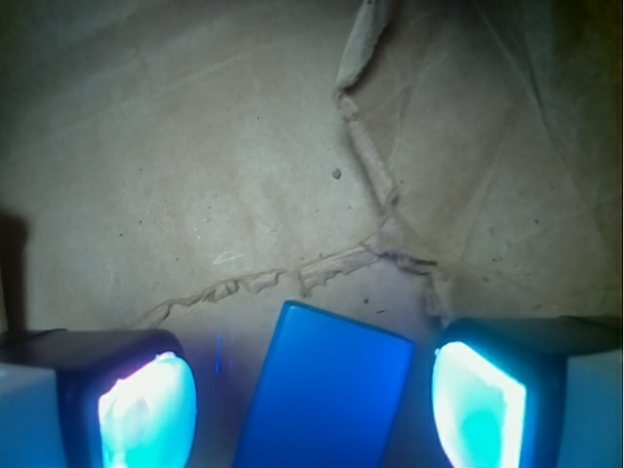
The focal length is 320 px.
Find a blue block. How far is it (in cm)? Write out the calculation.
Location: (334, 370)
Opposite edges: (259, 382), (392, 423)
Span in pixels = sqrt((392 - 259)^2 + (423 - 382)^2) = 139 px
Actual span ≈ 2.9 cm
Depth = focal length * actual span / span in pixels = 320 * 2.9 / 139 = 6.7 cm
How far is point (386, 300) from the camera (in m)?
0.080
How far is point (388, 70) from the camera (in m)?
0.078
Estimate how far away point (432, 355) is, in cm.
7.7
